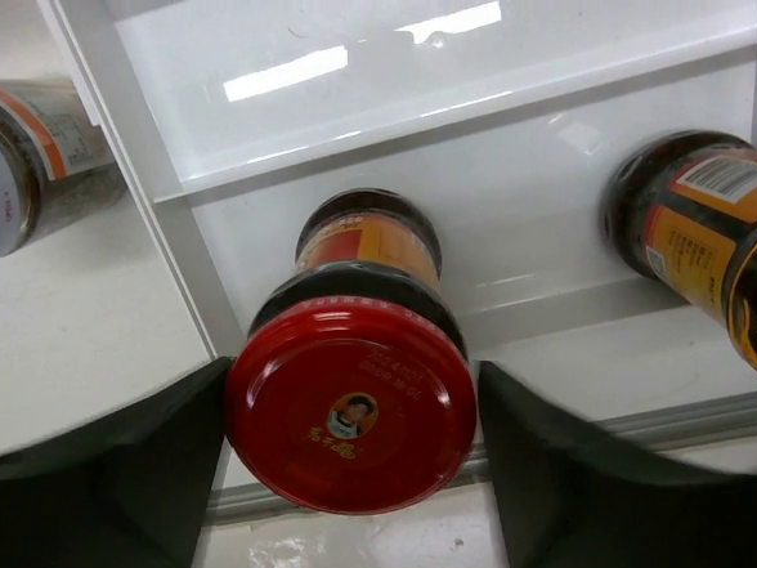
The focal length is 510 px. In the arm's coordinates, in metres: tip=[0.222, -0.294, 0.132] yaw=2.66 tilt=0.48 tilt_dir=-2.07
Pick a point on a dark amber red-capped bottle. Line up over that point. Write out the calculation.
Dark amber red-capped bottle: at (349, 417)
Going straight down, the gripper lands at: (353, 370)
Gap right in the image ~ 0.000 m
Gap up in the image ~ 0.001 m
Image right, in the arm's axes = (cos(yaw), sin(yaw)) = (cos(2.66), sin(2.66)) = (-0.886, 0.463)
Image up, in the arm's axes = (-sin(yaw), cos(yaw)) = (-0.463, -0.886)
Move = gap right * image right + gap up * image up = 0.000 * (-0.886, 0.463) + 0.001 * (-0.463, -0.886) = (0.000, -0.001) m
New position = tip + move = (0.222, -0.294) + (0.000, -0.001) = (0.222, -0.295) m
Length of the move = sqrt(0.000**2 + (-0.001)**2) = 0.001 m
Already lined up (within 0.02 m)? 0.001 < 0.02, so yes
